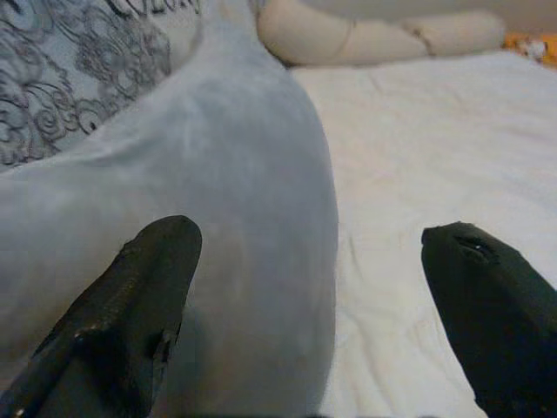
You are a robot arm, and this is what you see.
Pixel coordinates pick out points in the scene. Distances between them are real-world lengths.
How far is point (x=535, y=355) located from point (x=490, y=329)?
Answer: 0.4 inches.
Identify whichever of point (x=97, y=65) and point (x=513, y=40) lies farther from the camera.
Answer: Point (x=513, y=40).
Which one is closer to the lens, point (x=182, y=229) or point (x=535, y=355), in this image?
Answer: Point (x=535, y=355).
